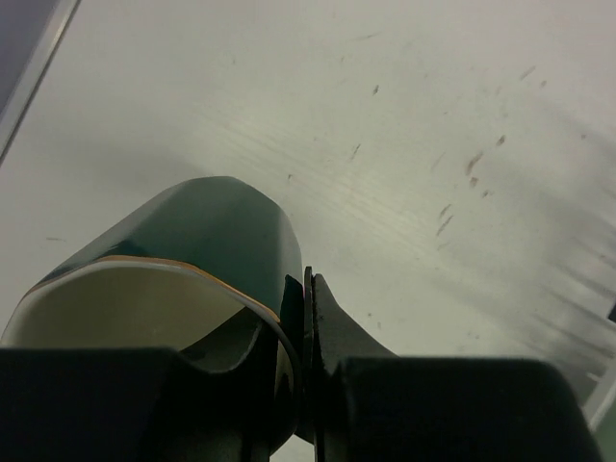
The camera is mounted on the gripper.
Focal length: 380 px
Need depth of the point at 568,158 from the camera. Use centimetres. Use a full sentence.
Along the camera's viewing axis, the point at 568,158 is 30 cm out.
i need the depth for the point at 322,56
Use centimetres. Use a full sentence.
Along the camera's viewing axis, the point at 322,56 is 27 cm out.
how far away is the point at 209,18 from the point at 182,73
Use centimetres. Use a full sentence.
Going straight from the point at 182,73 to the point at 209,18 covers 4 cm.
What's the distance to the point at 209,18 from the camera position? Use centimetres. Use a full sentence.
The depth of the point at 209,18 is 26 cm.
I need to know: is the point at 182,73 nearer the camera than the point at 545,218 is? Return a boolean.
true
